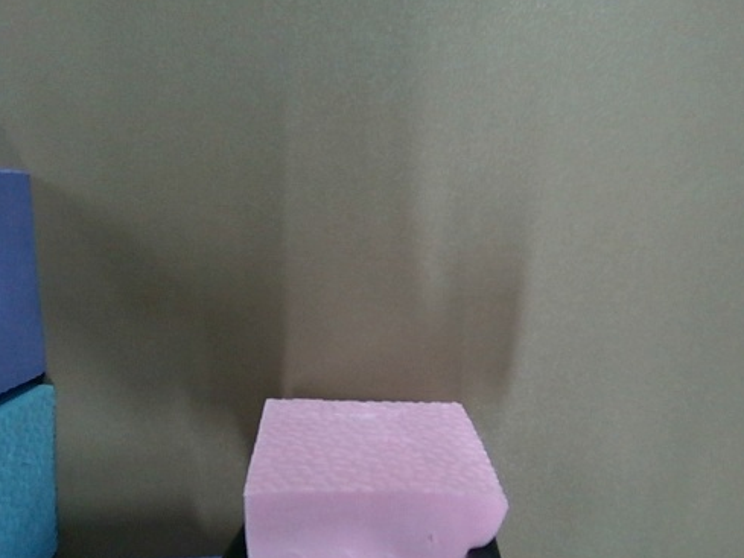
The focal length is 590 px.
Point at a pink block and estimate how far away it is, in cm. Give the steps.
Location: (372, 496)
Endpoints: (248, 550), (465, 551)
Size in the image = √((465 − 248)² + (551 − 550)²) = 217 px
Actual size ≈ 4.8 cm
Depth = focal length × actual size / size in the image = 590 × 4.8 / 217 = 13.1 cm
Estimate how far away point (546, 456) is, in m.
0.190
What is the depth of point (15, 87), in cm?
15.9
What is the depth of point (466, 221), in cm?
17.1
